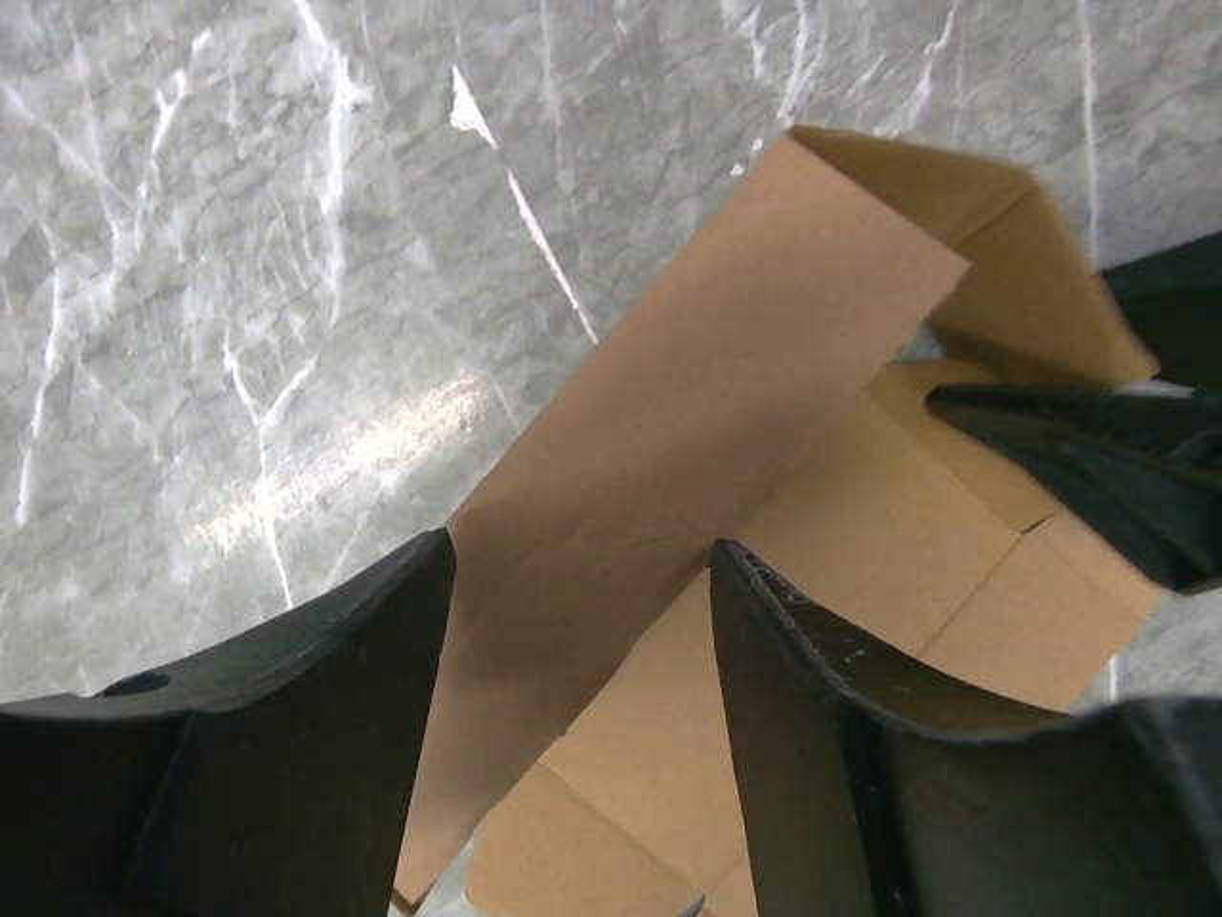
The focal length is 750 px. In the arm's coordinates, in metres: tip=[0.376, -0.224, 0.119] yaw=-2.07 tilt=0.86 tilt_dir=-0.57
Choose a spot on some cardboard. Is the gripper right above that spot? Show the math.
Cardboard: pixel (718, 400)
Going straight down, the gripper lands at: (577, 549)
Offset right in the image ≈ 0.029 m
Offset up in the image ≈ 0.031 m
Image right, in the arm's axes = (cos(yaw), sin(yaw)) = (cos(-2.07), sin(-2.07)) = (-0.479, -0.878)
Image up, in the arm's axes = (-sin(yaw), cos(yaw)) = (0.878, -0.479)
Move = offset right × image right + offset up × image up = 0.029 × (-0.479, -0.878) + 0.031 × (0.878, -0.479) = (0.013, -0.040) m
Target = tip + move = (0.376, -0.224) + (0.013, -0.040) = (0.389, -0.264) m
Distance to move = √(0.013² + (-0.040)²) = 0.042 m
Lined up (within 0.02 m)? 0.042 ≥ 0.02, so no
